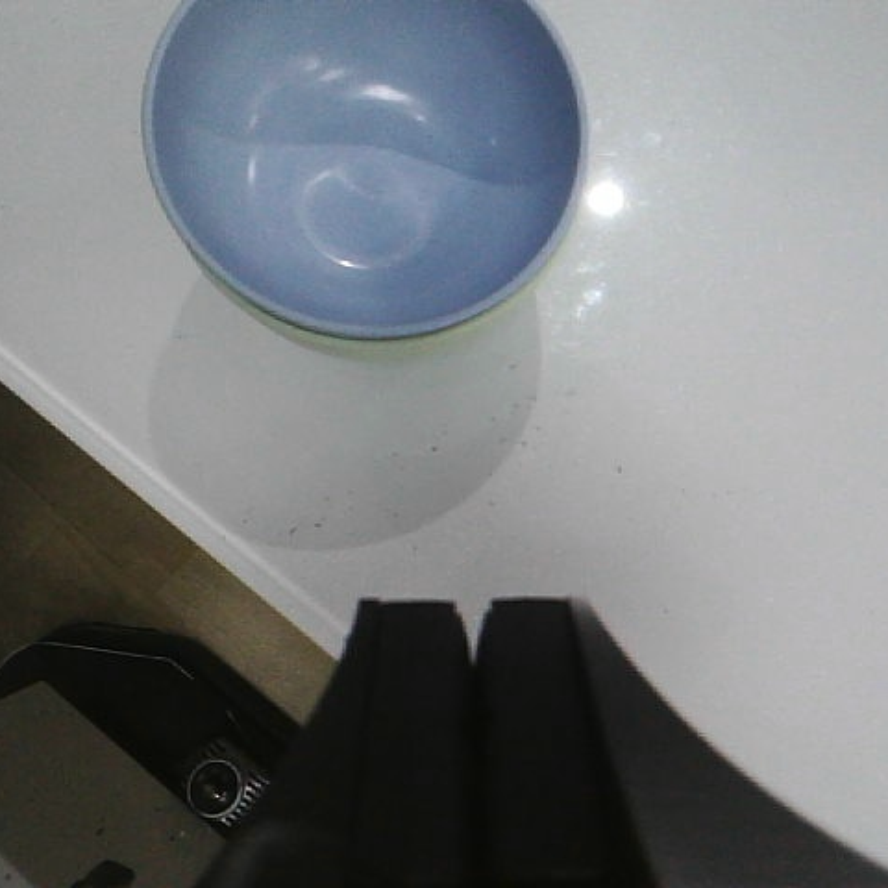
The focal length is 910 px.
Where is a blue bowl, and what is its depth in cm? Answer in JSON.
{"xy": [365, 161], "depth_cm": 33.6}
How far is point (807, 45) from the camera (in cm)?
37.8
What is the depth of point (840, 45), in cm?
37.7
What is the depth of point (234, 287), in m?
0.266
